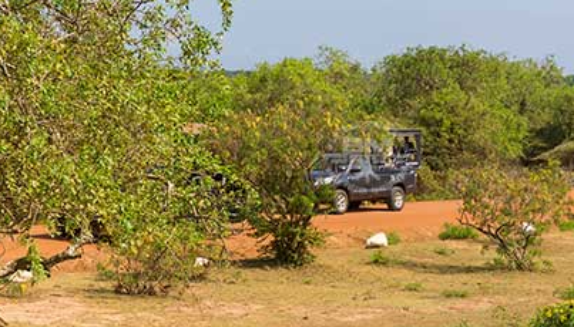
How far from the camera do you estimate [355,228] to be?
23820mm

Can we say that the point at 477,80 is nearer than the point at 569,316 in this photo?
No

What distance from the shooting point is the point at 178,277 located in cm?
1611

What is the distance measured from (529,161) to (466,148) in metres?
11.3

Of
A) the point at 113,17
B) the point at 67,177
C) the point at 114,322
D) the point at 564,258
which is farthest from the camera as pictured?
the point at 564,258

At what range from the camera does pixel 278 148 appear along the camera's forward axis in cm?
1831

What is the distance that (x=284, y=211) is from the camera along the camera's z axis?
19032 millimetres

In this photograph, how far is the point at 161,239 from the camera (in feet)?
28.8

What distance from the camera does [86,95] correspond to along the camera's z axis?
7.37 meters

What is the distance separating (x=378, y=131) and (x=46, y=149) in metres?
16.4

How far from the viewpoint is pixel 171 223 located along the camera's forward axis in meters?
9.24

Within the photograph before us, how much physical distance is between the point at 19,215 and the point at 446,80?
40551 millimetres

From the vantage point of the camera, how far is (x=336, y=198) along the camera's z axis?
1038 inches

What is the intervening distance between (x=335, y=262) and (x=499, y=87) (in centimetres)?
3142

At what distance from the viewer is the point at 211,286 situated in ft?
55.6

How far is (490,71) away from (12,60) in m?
44.4

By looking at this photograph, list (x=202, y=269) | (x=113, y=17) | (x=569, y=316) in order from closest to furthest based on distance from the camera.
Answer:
1. (x=113, y=17)
2. (x=569, y=316)
3. (x=202, y=269)

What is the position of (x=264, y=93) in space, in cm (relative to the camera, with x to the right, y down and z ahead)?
(-83, -258, 3904)

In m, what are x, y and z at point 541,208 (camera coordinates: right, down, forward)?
(4.51, 0.80, 18.58)

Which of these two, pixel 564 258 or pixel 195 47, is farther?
pixel 564 258

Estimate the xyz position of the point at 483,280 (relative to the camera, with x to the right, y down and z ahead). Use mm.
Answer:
(3287, 1969, 17641)

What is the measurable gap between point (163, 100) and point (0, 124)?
5.70 ft

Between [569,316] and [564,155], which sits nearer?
[569,316]
